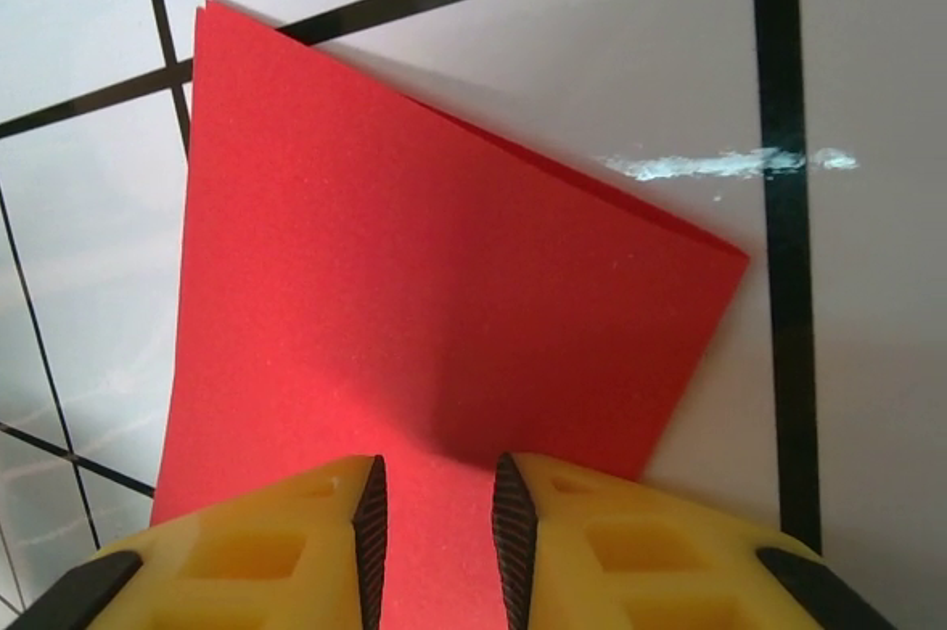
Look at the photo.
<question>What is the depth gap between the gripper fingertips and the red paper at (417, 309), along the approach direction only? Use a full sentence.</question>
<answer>The approach-axis offset between the TCP and the red paper at (417, 309) is 0.5 inches.</answer>
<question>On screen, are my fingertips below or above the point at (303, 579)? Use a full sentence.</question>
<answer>The fingertips appear above the point at (303, 579) in the photo.</answer>
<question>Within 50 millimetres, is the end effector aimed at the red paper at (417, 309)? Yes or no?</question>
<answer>Yes</answer>
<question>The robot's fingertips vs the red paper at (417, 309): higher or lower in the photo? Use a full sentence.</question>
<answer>The robot's fingertips are lower in the photo.</answer>
